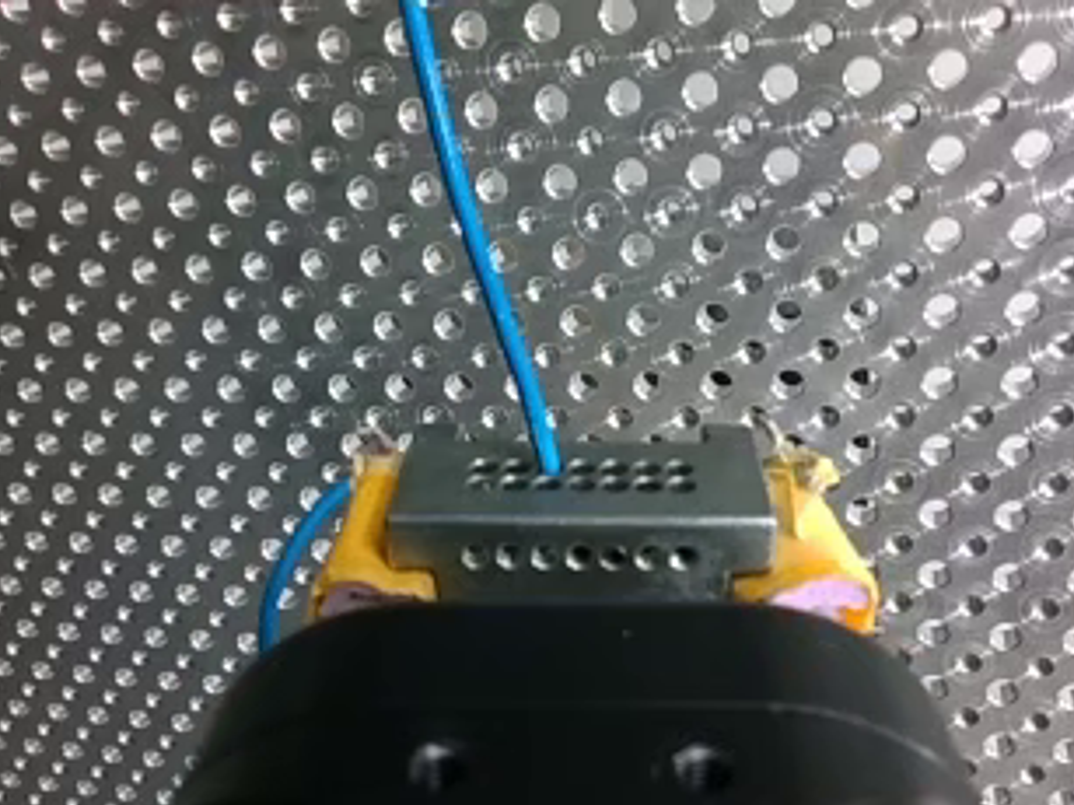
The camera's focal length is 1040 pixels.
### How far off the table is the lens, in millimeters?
277 mm

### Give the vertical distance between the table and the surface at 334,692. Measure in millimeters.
221 mm

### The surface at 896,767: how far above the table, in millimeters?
217 mm

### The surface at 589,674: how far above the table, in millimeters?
214 mm

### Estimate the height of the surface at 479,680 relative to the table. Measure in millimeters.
217 mm

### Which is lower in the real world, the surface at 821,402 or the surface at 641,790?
The surface at 821,402

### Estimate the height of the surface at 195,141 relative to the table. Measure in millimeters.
0 mm

